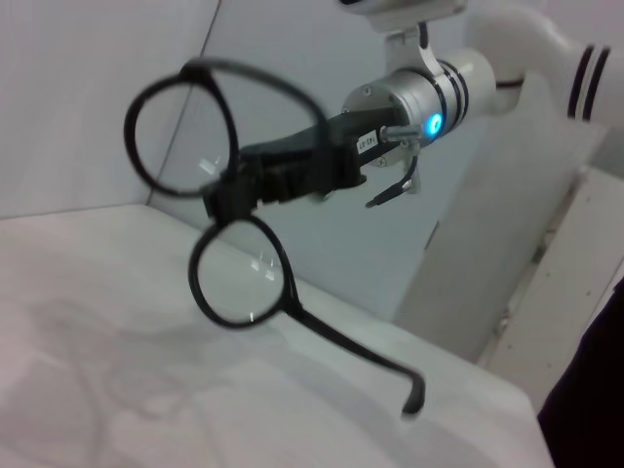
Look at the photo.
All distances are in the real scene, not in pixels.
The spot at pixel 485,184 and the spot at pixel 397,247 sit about 928 millimetres from each other.
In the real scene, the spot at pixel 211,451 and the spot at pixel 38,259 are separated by 268 millimetres, point to point.
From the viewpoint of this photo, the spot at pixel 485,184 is 1633 millimetres away.
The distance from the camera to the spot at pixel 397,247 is 796 millimetres.
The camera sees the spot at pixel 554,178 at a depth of 1804 millimetres.
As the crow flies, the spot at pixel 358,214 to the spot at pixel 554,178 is 1225 millimetres.
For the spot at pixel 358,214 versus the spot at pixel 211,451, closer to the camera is the spot at pixel 211,451.
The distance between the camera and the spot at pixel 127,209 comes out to 795 millimetres.
